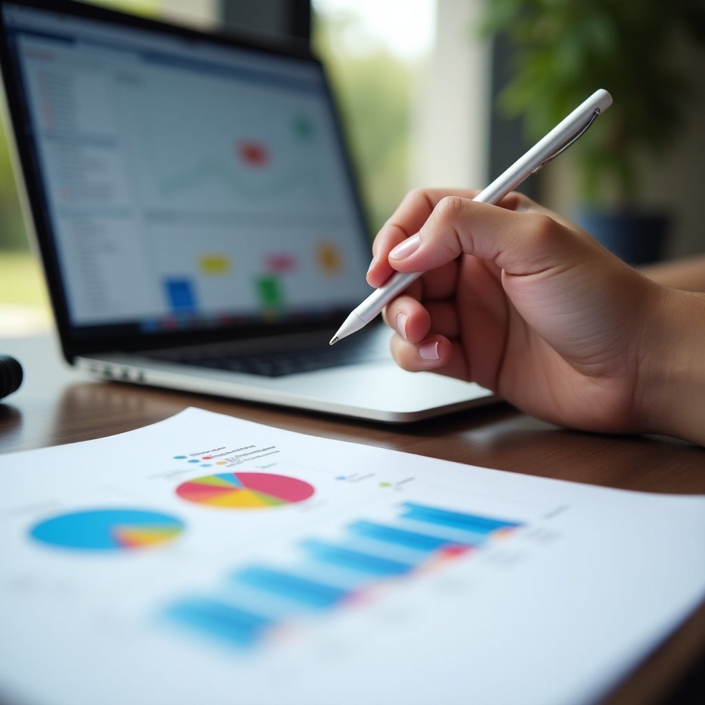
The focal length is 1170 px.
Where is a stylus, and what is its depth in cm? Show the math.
Location: (491, 197)
Opposite edges: (330, 343), (607, 93)
Span in pixels = sqrt((607 - 330)^2 + (343 - 93)^2) = 373 px
Actual span: about 13.7 cm
Depth = focal length * actual span / span in pixels = 1170 * 13.7 / 373 = 43.0 cm
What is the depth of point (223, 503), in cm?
33.9
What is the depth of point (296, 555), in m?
0.309
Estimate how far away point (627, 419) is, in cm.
43.1
